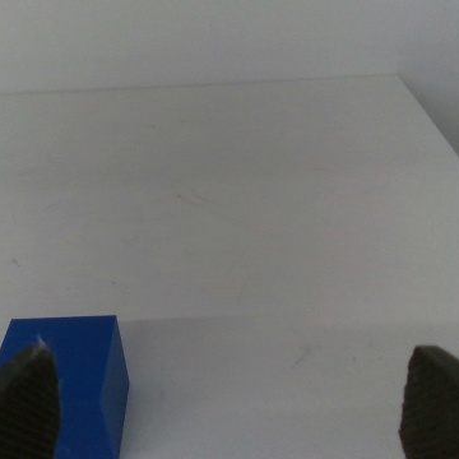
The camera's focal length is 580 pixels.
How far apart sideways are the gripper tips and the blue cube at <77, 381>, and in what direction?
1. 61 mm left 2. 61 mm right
1
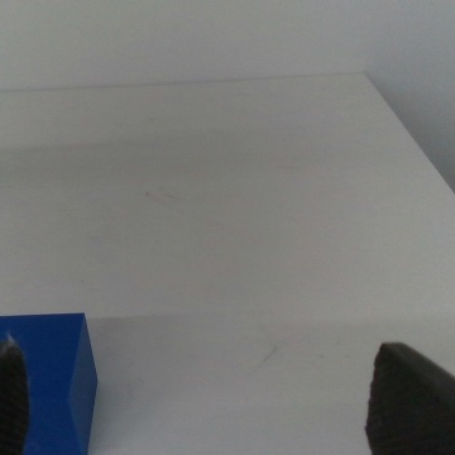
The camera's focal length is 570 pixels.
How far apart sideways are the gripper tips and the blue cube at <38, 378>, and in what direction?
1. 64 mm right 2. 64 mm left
2
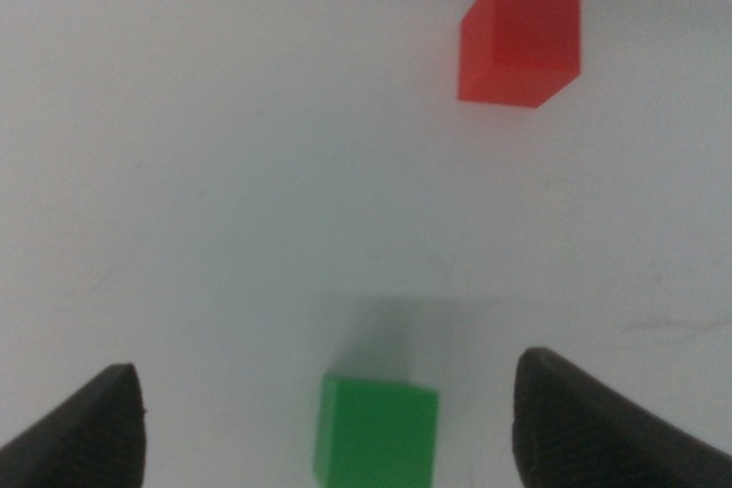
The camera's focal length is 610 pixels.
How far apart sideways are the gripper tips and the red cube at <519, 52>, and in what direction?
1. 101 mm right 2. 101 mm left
1
